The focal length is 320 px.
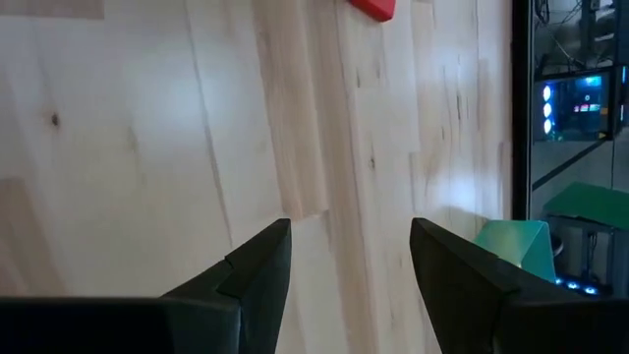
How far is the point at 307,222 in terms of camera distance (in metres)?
0.261

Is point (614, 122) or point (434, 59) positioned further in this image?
point (614, 122)

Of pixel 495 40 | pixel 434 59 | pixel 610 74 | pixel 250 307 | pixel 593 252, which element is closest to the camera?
pixel 250 307

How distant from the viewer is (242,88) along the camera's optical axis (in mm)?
216

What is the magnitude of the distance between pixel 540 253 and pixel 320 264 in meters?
0.347

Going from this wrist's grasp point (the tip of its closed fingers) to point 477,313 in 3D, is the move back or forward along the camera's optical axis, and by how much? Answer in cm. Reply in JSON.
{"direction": "back", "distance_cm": 4.1}

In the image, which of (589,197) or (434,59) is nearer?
(434,59)

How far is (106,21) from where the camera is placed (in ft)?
0.549

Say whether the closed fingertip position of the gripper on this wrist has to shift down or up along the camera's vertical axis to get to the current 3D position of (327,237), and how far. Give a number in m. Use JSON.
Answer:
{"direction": "down", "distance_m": 0.032}

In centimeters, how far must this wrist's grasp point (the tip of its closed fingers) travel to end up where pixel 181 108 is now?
14.1

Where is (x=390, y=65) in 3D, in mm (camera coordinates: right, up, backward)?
(68, 107, -302)

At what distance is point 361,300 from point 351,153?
0.142m

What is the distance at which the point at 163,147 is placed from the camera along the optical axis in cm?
19.0

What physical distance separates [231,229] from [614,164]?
3.971m

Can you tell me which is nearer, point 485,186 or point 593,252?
point 485,186

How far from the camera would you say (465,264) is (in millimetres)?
73

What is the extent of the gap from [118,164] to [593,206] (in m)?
3.748

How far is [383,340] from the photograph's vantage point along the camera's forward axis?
336mm

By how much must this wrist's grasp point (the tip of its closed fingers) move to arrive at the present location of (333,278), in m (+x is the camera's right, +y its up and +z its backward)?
(0.003, -0.070, -0.175)

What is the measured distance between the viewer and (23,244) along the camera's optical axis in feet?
0.512

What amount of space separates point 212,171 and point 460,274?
172mm

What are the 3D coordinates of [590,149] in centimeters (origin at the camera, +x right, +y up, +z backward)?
(269.8, 28.6, -314.4)

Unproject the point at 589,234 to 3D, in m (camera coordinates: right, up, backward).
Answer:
(2.434, -0.501, -2.848)

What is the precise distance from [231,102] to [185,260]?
0.106m

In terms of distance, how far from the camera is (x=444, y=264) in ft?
0.268

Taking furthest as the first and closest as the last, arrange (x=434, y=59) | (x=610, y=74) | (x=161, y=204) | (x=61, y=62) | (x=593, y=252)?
(x=593, y=252), (x=610, y=74), (x=434, y=59), (x=161, y=204), (x=61, y=62)

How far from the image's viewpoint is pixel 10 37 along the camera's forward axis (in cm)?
14.6
